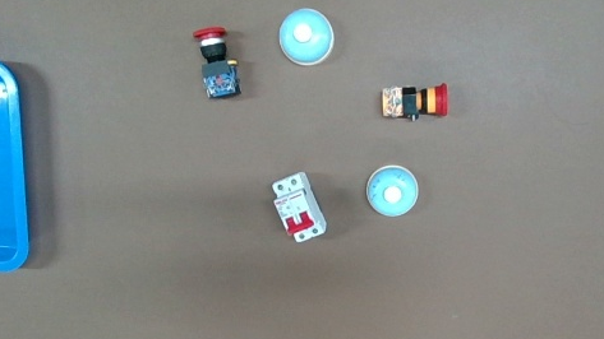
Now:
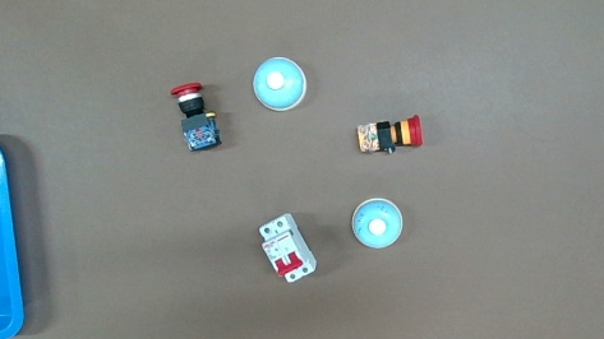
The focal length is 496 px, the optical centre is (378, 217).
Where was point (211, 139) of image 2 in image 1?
[231, 88]
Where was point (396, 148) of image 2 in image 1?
[420, 116]
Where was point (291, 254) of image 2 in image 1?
[303, 213]
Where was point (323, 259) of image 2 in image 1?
[334, 222]
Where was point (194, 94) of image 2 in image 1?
[217, 39]
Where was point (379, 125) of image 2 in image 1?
[405, 90]
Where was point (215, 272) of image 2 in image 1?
[223, 224]
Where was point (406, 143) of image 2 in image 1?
[431, 111]
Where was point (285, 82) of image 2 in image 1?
[312, 35]
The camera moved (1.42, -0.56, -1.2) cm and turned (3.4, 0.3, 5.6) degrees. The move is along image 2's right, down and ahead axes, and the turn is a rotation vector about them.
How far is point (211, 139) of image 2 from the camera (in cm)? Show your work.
Match in image 1: (231, 88)
Lens distortion: small
Without the rotation = (231, 88) rotated by (-3.4, -0.3, -5.6) degrees = (220, 134)
Shift in x = 220 − 211 = 9 px, too small to triangulate
Estimated depth ≈ 59.8 cm
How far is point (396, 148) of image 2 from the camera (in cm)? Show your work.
Match in image 1: (420, 116)
Lens distortion: small
Without the rotation = (420, 116) rotated by (-3.4, -0.3, -5.6) degrees = (408, 143)
Shift in x = 408 − 396 = 12 px
Pixels from centre = 408 − 378 = 30 px
Depth = (focal length × move right − pixels from centre × move ahead) / shift = (496 × 1.42 − 30 × (-1.2)) / 12 = (704.32 − (-36)) / 12 = 740.32 / 12 = 61.7 cm
